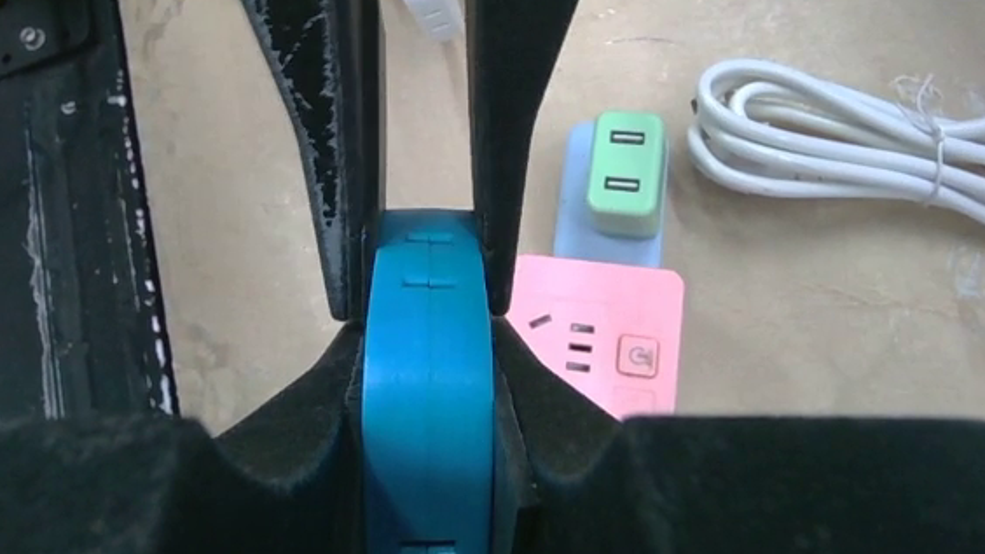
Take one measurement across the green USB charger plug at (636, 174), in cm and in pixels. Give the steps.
Actual size ≈ 2.7 cm
Edge pixels: (589, 173), (664, 176)
Size in pixels = sqrt((664 - 589)^2 + (176 - 173)^2) = 75 px
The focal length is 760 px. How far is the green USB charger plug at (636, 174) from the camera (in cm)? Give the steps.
Distance from the camera = focal length * actual size / size in pixels = 760 * 2.7 / 75 = 27.4 cm
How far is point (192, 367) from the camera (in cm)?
37.7
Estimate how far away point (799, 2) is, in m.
0.354
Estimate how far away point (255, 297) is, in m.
0.379
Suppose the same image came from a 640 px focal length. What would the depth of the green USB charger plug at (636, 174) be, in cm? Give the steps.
Distance from the camera = focal length * actual size / size in pixels = 640 * 2.7 / 75 = 23.0 cm
